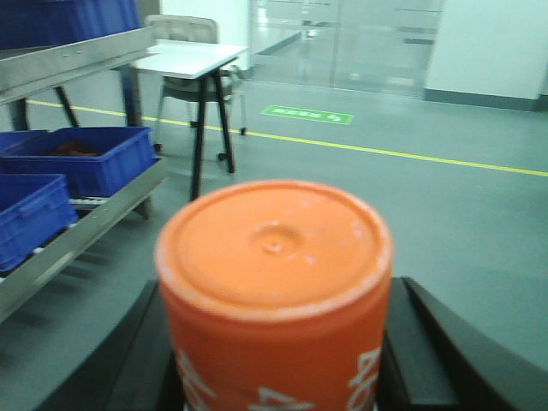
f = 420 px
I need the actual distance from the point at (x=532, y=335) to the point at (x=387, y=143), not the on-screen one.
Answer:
1.89 meters
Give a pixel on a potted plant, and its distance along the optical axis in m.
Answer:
can't see any potted plant
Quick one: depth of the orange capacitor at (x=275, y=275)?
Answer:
0.07 meters
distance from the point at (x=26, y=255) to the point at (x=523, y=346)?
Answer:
1.60 meters
